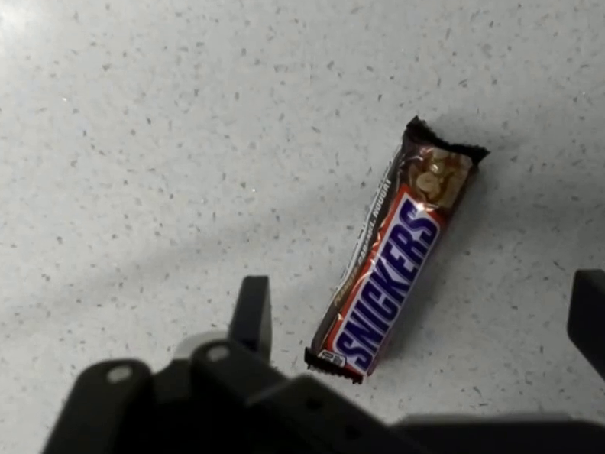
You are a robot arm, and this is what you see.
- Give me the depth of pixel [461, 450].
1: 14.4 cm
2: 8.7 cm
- 2
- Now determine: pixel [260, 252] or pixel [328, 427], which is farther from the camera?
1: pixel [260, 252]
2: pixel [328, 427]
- 1
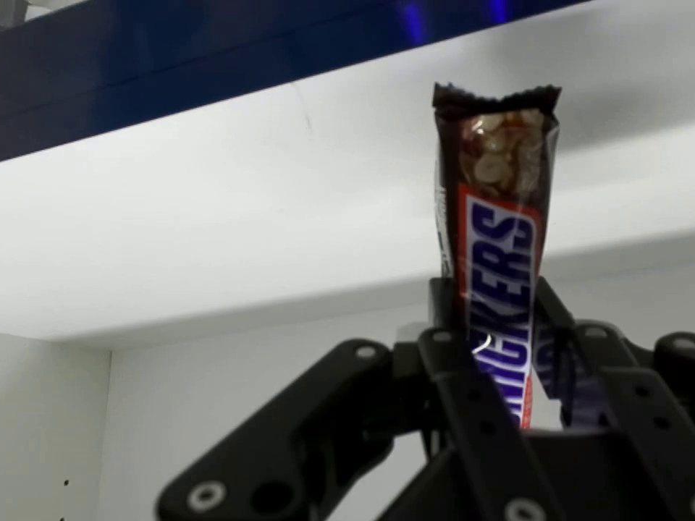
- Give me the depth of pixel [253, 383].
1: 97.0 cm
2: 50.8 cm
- 2
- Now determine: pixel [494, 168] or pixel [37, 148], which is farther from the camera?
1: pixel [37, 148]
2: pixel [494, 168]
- 1
